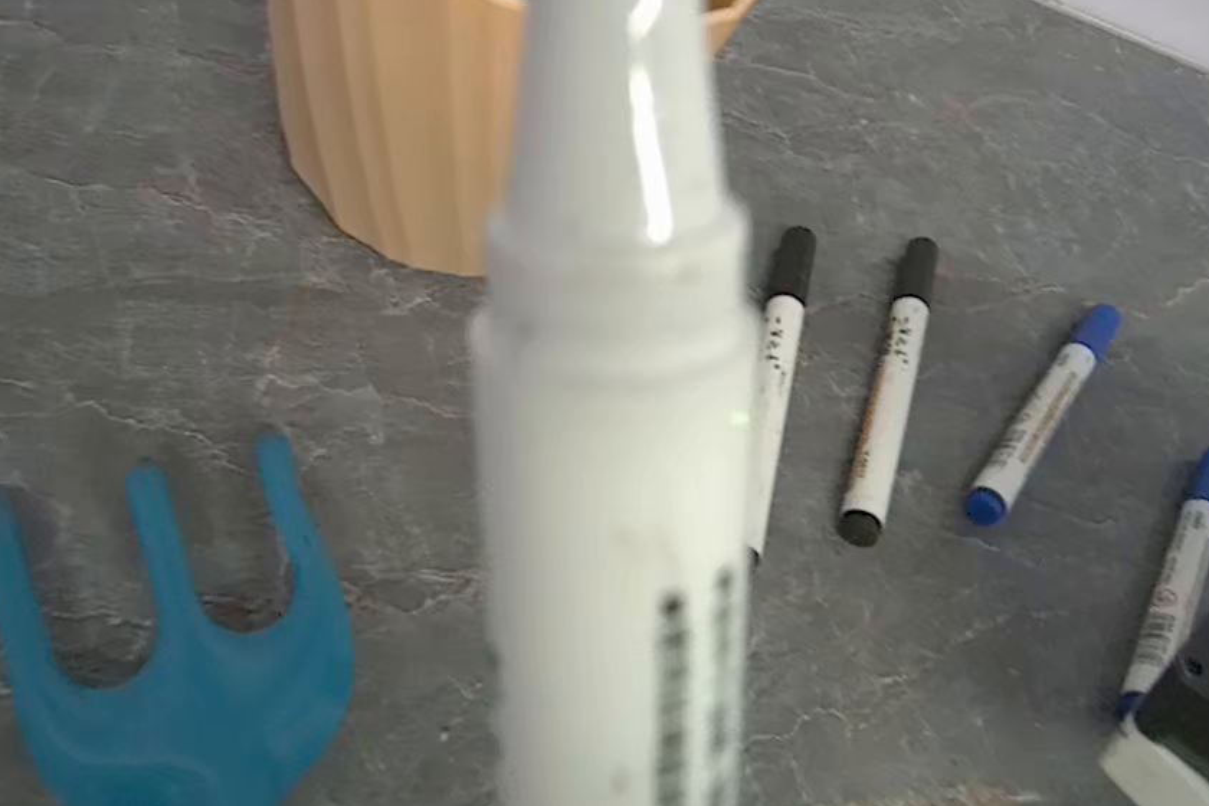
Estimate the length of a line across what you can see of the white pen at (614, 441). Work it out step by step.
Real size ~ 1.3 cm
Edge pixels: (477, 441), (749, 441)
Size in the image = 749 - 477 = 272 px
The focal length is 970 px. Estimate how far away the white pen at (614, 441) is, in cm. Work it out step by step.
Distance = focal length * real size / size in the image = 970 * 1.3 / 272 = 4.6 cm
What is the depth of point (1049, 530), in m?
0.365
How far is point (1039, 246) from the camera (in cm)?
44.4
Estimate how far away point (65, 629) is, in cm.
23.3
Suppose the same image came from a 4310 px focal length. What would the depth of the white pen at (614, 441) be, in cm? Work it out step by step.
Distance = focal length * real size / size in the image = 4310 * 1.3 / 272 = 20.6 cm
